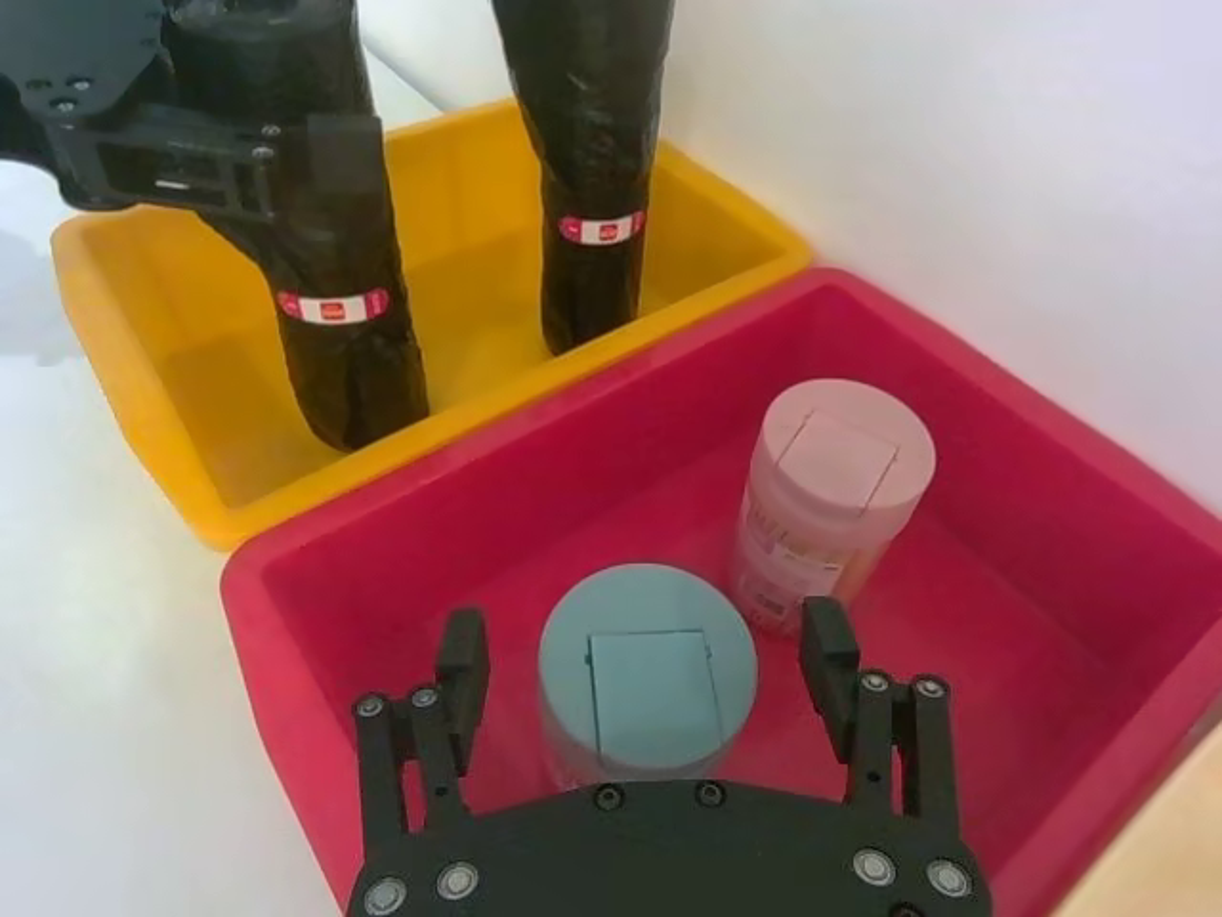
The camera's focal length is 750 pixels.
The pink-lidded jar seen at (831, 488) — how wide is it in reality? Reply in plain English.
To fit around the pink-lidded jar seen at (831, 488), the fingers should spread 1.7in.
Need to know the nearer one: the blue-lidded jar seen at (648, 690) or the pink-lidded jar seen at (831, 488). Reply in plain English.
Checking the blue-lidded jar seen at (648, 690) against the pink-lidded jar seen at (831, 488), the one with less depth is the blue-lidded jar.
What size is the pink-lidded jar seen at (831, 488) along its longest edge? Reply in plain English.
The estimated length of the pink-lidded jar seen at (831, 488) is 3.4in.
